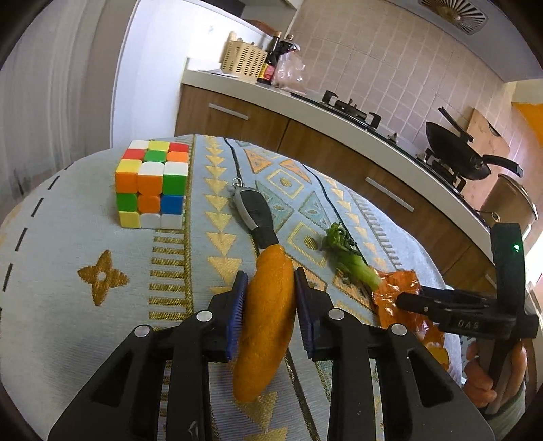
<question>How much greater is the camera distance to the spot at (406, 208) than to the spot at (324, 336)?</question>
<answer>36.4 cm</answer>
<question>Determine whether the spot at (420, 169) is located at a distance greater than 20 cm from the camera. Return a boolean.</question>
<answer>true</answer>
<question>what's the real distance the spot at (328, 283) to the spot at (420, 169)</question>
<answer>37.5 cm</answer>
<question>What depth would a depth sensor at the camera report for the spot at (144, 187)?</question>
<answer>12.5 cm</answer>
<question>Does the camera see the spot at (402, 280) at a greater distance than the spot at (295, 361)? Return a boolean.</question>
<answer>true</answer>
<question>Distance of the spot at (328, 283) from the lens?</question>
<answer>18.6 cm</answer>
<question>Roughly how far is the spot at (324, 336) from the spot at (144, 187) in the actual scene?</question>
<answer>14.0 cm</answer>
